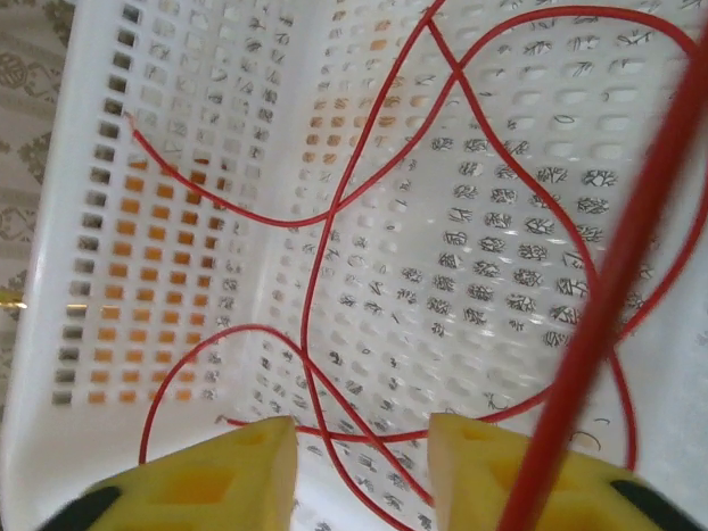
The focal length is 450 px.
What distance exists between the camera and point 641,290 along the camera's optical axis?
13.6 cm

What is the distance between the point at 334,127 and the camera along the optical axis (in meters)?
0.228

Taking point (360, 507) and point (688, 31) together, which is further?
point (360, 507)

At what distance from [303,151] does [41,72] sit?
36.0 centimetres

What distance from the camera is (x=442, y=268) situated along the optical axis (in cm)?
18.2

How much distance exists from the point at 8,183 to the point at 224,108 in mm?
339

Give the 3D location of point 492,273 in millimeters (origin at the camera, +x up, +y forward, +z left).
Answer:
(-3, 168, -52)

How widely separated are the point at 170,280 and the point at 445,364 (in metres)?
0.131

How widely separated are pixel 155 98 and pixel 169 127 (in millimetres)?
13

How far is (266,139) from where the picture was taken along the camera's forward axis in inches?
9.19

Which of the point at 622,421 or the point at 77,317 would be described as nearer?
the point at 622,421

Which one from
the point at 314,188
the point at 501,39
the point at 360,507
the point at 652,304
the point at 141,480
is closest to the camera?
the point at 141,480

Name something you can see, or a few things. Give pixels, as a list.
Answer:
- red cables (329, 220)

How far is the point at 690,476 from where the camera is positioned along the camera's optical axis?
124 mm

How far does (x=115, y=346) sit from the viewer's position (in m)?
0.195

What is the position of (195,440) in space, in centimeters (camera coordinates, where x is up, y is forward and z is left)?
(-9.1, 22.9, 8.2)

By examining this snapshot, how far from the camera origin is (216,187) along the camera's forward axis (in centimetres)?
21.9

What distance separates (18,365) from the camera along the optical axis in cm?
17.6
